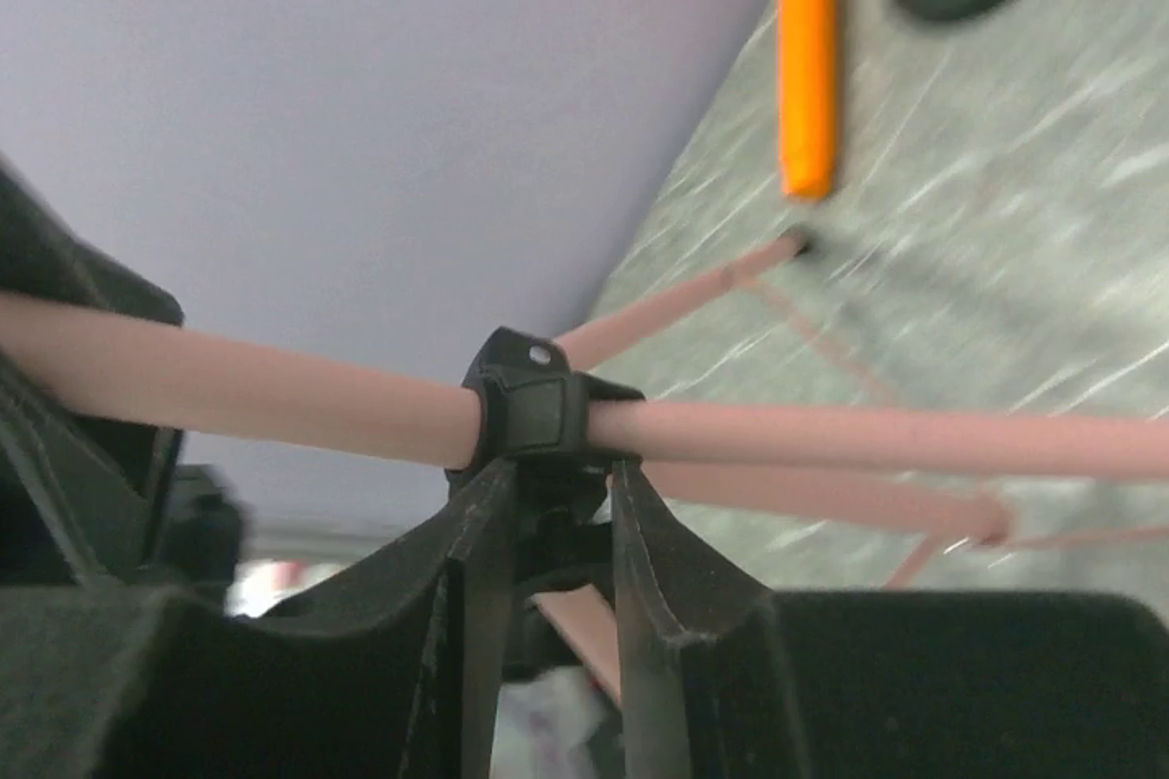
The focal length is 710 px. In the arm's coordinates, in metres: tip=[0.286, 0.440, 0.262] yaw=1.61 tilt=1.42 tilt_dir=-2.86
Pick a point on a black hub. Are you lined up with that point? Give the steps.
Black hub: at (546, 414)
Where the gripper would land if lowered straight down: (561, 474)
Offset right in the image: about 0.005 m, ignoring height (the point only appears left of the landing spot because of the viewpoint)
Offset up in the image: about 0.010 m
Image right, in the arm's axes = (cos(yaw), sin(yaw)) = (cos(1.61), sin(1.61)) = (-0.039, 0.999)
Image up, in the arm's axes = (-sin(yaw), cos(yaw)) = (-0.999, -0.039)
Move = offset right * image right + offset up * image up = 0.005 * (-0.039, 0.999) + 0.010 * (-0.999, -0.039) = (-0.010, 0.005) m
Target = tip + move = (0.286, 0.440) + (-0.010, 0.005) = (0.276, 0.445) m
Distance to move = sqrt((-0.010)^2 + 0.005^2) = 0.011 m
Lined up (within 0.02 m)? 0.011 < 0.02, so yes
